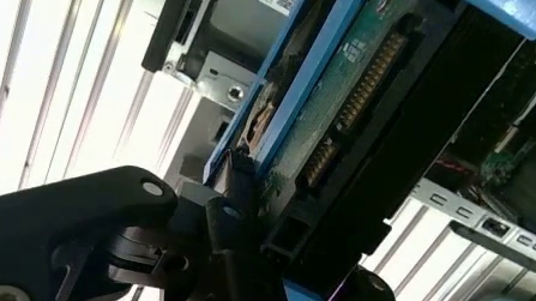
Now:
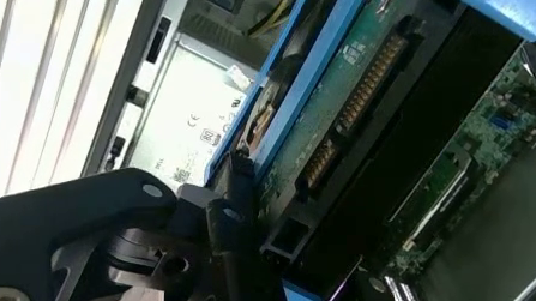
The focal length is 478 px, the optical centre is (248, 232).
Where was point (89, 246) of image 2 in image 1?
on the gripper
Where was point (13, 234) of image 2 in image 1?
on the gripper
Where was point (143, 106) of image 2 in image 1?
out of view
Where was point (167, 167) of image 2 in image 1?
out of view
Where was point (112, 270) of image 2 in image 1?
on the gripper
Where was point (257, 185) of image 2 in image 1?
moved
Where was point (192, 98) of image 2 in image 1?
out of view
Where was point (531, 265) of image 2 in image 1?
out of view
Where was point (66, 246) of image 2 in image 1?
on the gripper
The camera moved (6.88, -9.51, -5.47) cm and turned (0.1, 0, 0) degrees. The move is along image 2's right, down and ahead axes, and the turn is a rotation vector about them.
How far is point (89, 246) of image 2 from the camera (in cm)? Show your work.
Match in image 1: it moves with the camera, so can't triangulate
Estimated depth ~ 9.5 cm
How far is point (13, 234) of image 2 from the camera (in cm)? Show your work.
Match in image 1: it moves with the camera, so can't triangulate
Estimated depth ~ 7.9 cm
